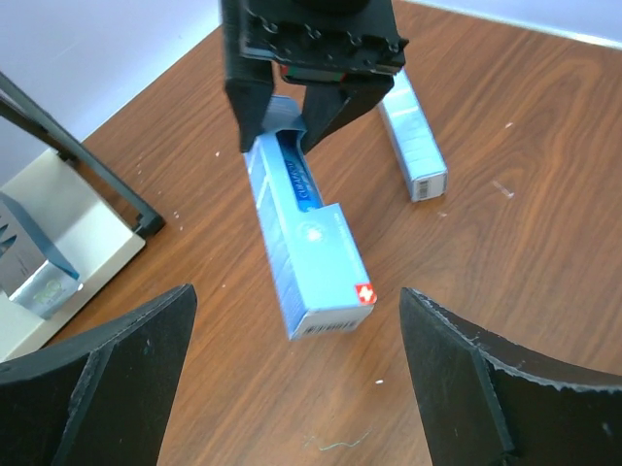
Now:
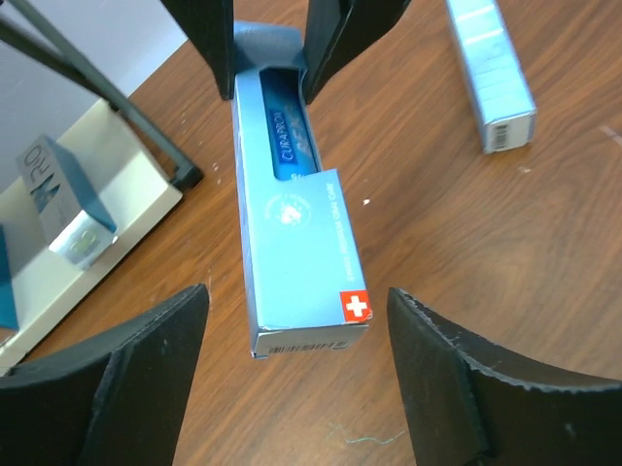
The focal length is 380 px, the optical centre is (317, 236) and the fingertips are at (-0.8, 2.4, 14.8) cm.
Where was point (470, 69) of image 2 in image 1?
[397, 136]
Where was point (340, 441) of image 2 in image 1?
[314, 450]
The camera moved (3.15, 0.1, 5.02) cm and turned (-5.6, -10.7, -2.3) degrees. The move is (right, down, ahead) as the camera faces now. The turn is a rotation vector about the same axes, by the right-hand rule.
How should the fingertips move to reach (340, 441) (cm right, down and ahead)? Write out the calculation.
Same point in image 1: (314, 450)
Lens distortion: small
Corrected for the turn = (314, 450) rotated by (5.6, 10.7, 2.3) degrees = (376, 407)
Parallax in x = 376 - 340 = 36 px
Pixels from centre = 376 - 317 = 59 px
Depth = (focal length · move right - pixels from centre · move ahead) / parallax = (380 · 3.15 - 59 · 5.02) / 36 = (1197 - 296.18) / 36 = 900.82 / 36 = 25.0 cm
Right of the camera ≈ 1.6 cm
Down from the camera ≈ 13.6 cm
From the fingertips = (right, down, depth) - fingertips = (1.6, 13.6, 25.0) - (-0.8, 2.4, 14.8) = (2.4, 11.2, 10.2) cm
Between the fingers? no
